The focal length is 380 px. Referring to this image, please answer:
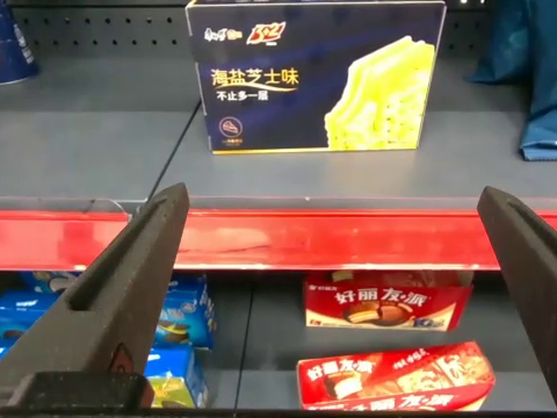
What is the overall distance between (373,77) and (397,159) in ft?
0.236

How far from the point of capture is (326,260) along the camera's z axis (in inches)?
11.03

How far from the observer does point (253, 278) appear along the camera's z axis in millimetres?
713

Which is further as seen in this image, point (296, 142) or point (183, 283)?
point (183, 283)

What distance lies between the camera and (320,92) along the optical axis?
302 mm

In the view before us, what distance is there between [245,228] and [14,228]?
0.158 meters

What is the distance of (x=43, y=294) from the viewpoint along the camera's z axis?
2.074 ft

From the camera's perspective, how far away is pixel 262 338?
639mm

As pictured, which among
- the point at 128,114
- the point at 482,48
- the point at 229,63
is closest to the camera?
the point at 229,63

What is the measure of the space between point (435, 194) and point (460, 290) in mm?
386

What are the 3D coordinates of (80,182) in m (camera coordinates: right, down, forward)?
(-0.145, -0.019, 0.291)

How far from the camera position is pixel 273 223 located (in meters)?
0.270

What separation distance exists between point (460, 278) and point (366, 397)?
9.88 inches

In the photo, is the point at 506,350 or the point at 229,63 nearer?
the point at 229,63

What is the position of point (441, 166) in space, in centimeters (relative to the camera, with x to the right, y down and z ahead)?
(13.7, -3.6, 30.8)

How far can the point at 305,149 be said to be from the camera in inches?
13.03

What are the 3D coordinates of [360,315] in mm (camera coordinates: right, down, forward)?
(139, 180, 632)

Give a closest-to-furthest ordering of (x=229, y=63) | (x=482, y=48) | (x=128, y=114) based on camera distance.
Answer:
(x=229, y=63) → (x=128, y=114) → (x=482, y=48)

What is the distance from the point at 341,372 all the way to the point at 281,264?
0.295 metres

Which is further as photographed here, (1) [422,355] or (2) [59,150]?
(1) [422,355]

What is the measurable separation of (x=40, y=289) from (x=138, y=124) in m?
0.435

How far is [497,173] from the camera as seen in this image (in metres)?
0.299

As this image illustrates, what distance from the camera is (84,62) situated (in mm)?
487
